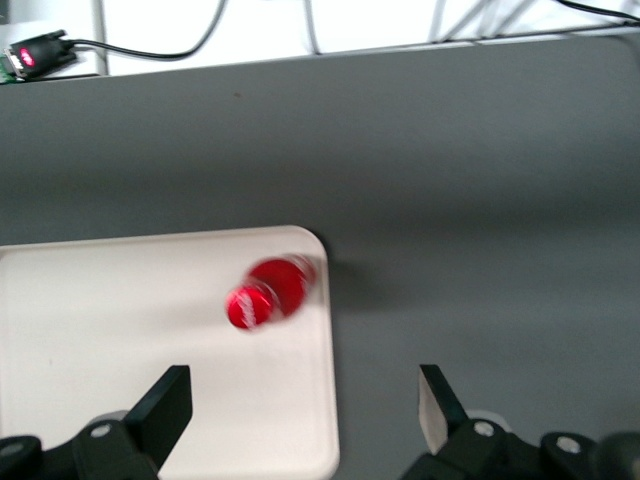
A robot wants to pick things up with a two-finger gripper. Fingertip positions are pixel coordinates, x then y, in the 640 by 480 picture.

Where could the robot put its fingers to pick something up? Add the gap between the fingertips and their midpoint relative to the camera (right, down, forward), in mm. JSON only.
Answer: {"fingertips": [[230, 270], [297, 326]], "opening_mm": 75, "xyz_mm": [-52, 50, 333]}

